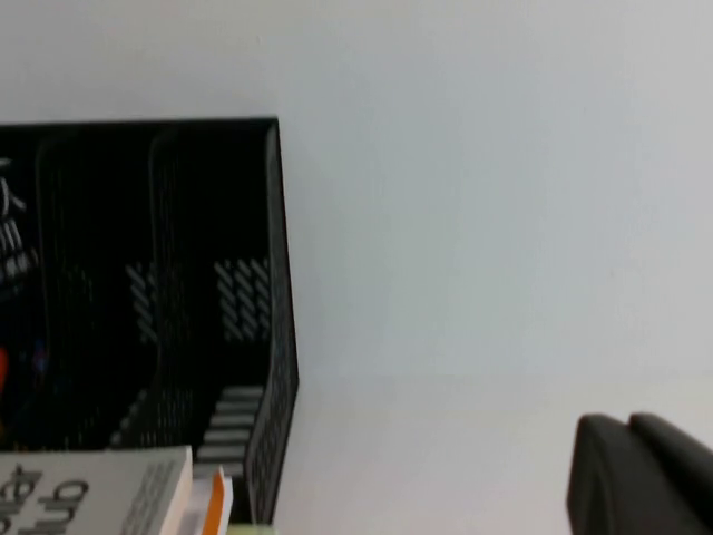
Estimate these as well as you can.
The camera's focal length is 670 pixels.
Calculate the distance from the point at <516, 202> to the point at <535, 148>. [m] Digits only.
0.047
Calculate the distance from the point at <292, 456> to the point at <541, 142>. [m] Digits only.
0.332
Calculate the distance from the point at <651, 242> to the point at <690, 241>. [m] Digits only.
0.033
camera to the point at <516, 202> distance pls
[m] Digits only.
0.578
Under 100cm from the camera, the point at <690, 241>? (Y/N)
Y
